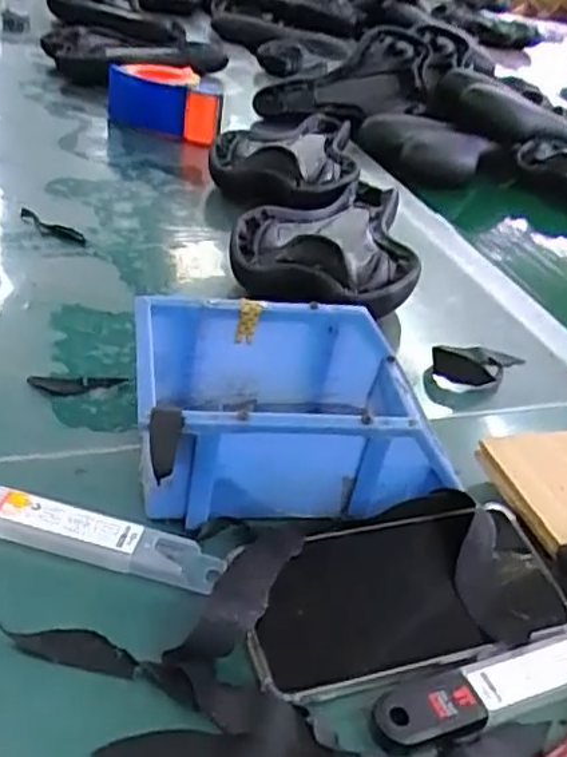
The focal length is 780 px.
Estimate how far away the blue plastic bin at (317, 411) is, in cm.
44.4
